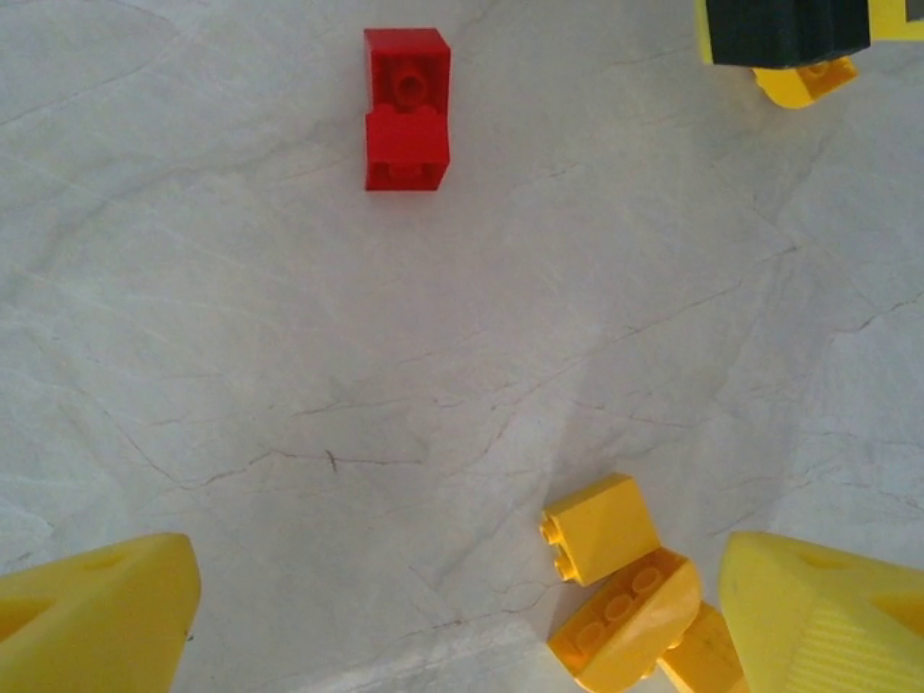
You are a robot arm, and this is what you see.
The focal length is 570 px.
you need to point at the red lego at (409, 58) - up or down in your camera picture?
Answer:
Needs to go up.
Camera view: the red lego at (409, 58) left or right of the gripper?
Answer:
Left!
i need the depth for the red lego at (409, 58)
Answer:
Maybe 22.3cm.
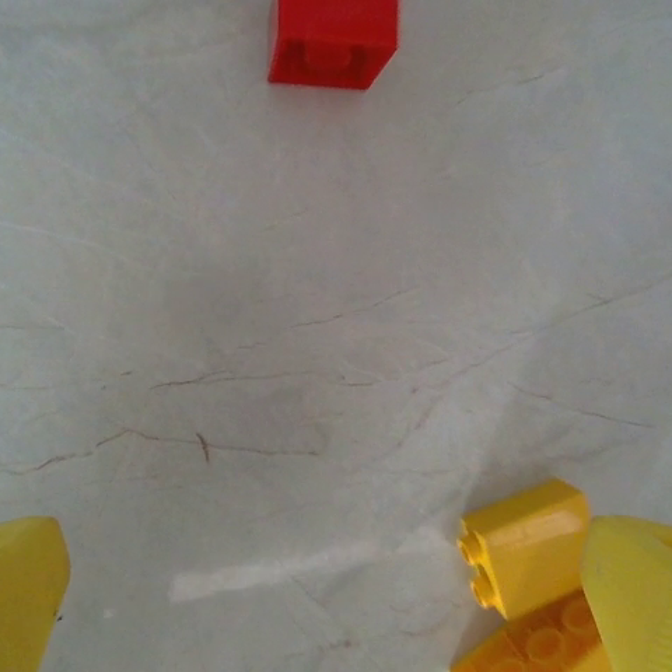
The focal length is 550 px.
you need to point at the red lego - up or down in your camera picture?
Answer:
Needs to go up.
i need the depth for the red lego
Answer:
Maybe 14.0cm.
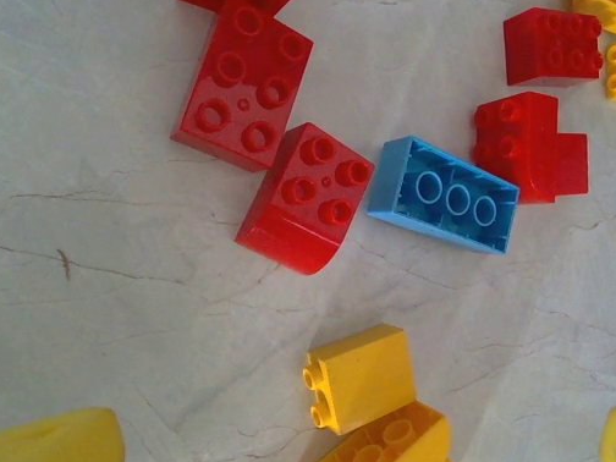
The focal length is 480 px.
you need to point at the red lego at (303, 209) - up or down in your camera picture?
Answer:
Needs to go up.
i need the depth for the blue brick
Answer:
Maybe 19.5cm.
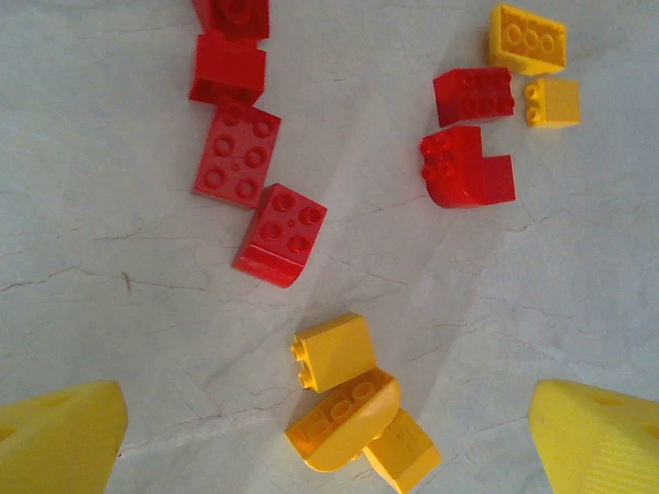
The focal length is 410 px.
i need the depth for the red lego at (284, 226)
Answer:
Maybe 20.3cm.
